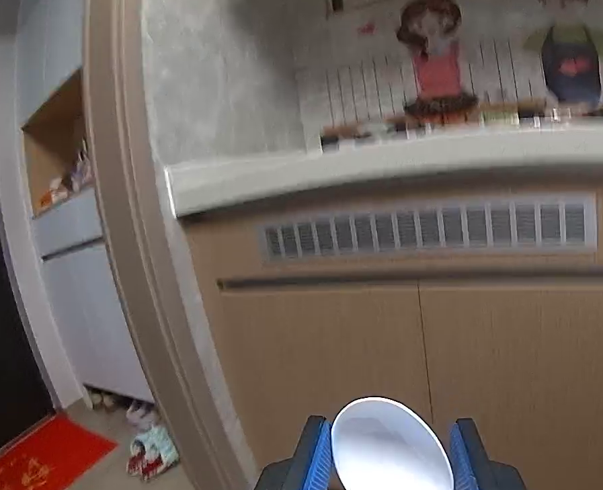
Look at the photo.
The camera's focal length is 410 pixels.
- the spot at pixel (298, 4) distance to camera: 127.3cm.
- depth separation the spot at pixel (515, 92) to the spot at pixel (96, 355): 67.2cm.
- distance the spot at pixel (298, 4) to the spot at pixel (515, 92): 78.3cm.
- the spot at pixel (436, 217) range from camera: 61.8cm.
